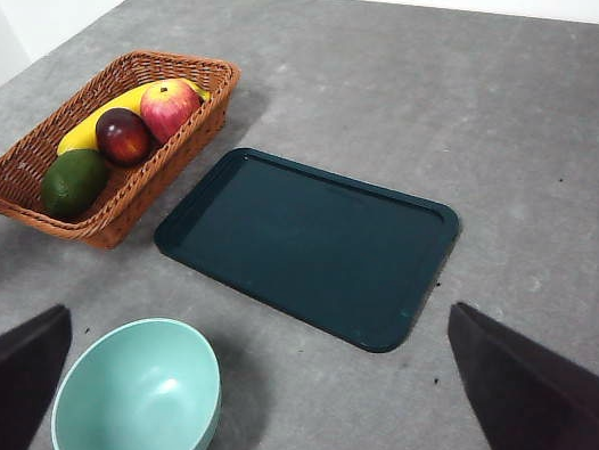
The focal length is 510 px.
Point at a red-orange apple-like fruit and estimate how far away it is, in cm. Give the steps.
Position in the image: (169, 109)
Opposite edges: (146, 127), (188, 83)
Apparent span = √((188 − 146)² + (127 − 83)²) = 61 px
Actual span ≈ 6.9 cm
Distance from the camera = focal length × actual span ÷ apparent span = 510 × 6.9 ÷ 61 = 57.7 cm
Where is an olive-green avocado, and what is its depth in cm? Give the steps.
Position in the image: (74, 180)
Opposite edges: (51, 166), (95, 199)
Apparent span = √((95 − 51)² + (199 − 166)²) = 55 px
Actual span ≈ 5.6 cm
Distance from the camera = focal length × actual span ÷ apparent span = 510 × 5.6 ÷ 55 = 51.9 cm
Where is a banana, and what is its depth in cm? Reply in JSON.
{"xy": [91, 120], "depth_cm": 61.8}
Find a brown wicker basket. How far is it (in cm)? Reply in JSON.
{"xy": [23, 171], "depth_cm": 59.5}
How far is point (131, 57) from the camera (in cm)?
68.6
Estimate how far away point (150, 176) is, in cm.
51.3
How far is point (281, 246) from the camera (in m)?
0.495
